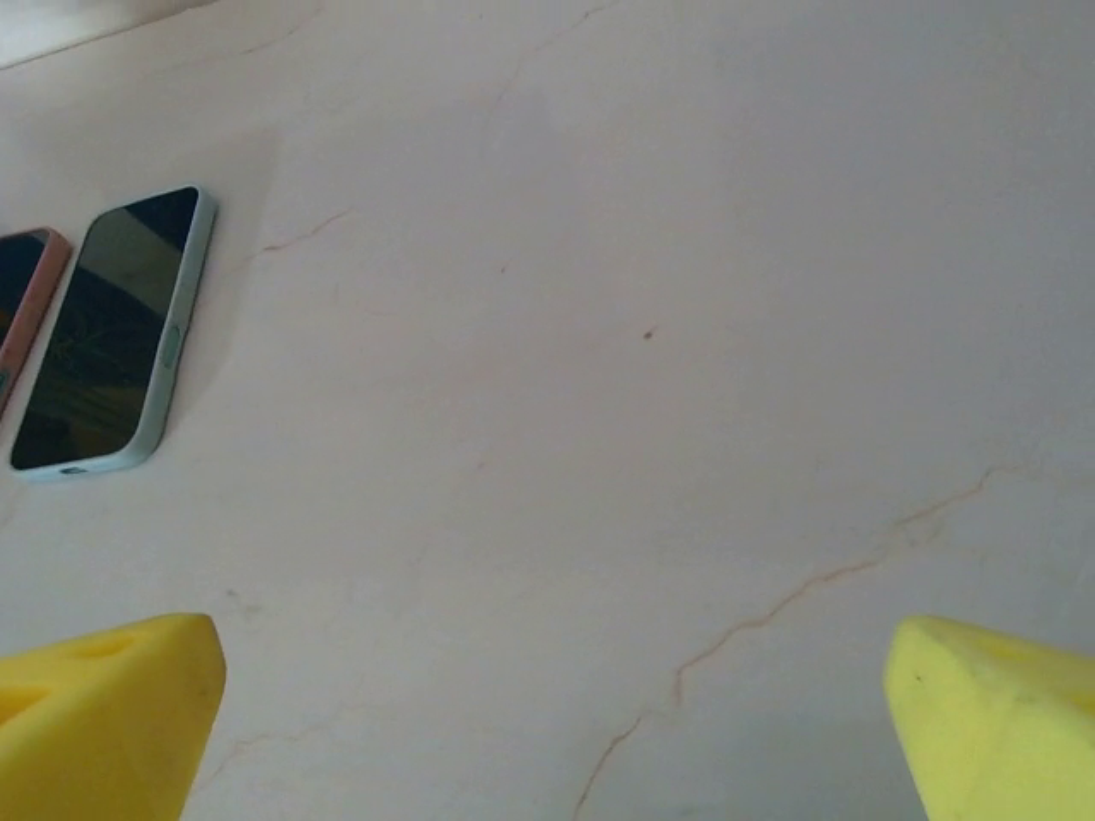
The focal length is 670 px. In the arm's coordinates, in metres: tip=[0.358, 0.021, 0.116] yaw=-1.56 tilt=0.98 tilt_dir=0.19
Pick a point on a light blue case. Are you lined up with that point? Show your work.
Light blue case: pixel (112, 330)
Where the gripper would land if lowered straight down: (653, 707)
Error right in the image ≈ -0.233 m
Error up in the image ≈ 0.160 m
Image right, in the arm's axes = (cos(yaw), sin(yaw)) = (cos(-1.56), sin(-1.56)) = (0.011, -1.000)
Image up, in the arm's axes = (-sin(yaw), cos(yaw)) = (1.000, 0.011)
Move = error right × image right + error up × image up = -0.233 × (0.011, -1.000) + 0.160 × (1.000, 0.011) = (0.157, 0.235) m
Goal = tip + move = (0.358, 0.021) + (0.157, 0.235) = (0.515, 0.256) m
Distance to move = √(0.157² + 0.235²) = 0.283 m
Lined up (within 0.02 m)? 0.283 ≥ 0.02, so no
